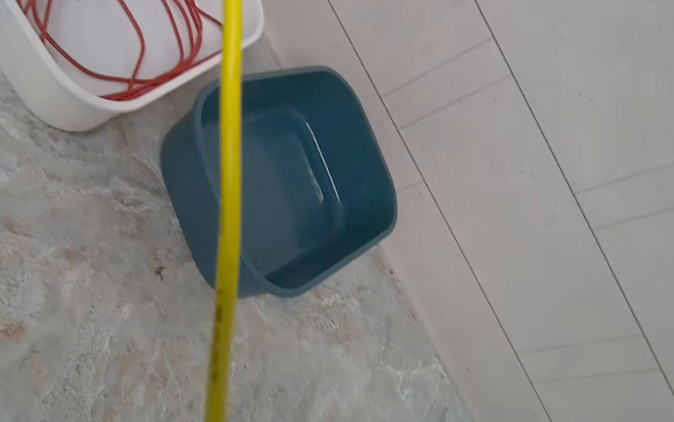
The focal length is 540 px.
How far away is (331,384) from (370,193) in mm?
179

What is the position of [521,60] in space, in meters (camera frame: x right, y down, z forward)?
(0.161, -0.130, 0.536)

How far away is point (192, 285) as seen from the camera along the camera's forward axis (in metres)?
0.404

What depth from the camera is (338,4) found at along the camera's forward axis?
0.573 meters

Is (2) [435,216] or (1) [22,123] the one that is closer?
(1) [22,123]

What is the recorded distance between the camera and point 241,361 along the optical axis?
42.5 cm

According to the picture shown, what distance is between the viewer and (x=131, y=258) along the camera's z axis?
1.198 ft

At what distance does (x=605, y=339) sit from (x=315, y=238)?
31.2 cm

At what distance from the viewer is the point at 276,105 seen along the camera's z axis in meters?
0.539

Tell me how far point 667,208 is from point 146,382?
0.467 metres

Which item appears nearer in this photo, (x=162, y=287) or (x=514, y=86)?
(x=162, y=287)

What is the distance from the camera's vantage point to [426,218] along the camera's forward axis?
0.642 m

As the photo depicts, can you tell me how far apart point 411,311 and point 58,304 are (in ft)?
1.397

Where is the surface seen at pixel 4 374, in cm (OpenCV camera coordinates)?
(-18.8, 8.7, 27.8)

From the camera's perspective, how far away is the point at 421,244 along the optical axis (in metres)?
0.657

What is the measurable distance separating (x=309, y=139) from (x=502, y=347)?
12.41 inches

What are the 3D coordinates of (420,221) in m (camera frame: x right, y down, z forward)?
(0.087, 0.011, 0.647)

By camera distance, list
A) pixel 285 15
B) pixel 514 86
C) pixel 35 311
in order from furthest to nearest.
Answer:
pixel 285 15 → pixel 514 86 → pixel 35 311

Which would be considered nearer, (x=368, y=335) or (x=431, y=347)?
(x=368, y=335)

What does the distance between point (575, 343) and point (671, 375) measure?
0.261 ft

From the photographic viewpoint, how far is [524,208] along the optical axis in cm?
59.6

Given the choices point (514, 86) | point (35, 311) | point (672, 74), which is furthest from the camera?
point (514, 86)

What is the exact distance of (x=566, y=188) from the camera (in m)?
0.572
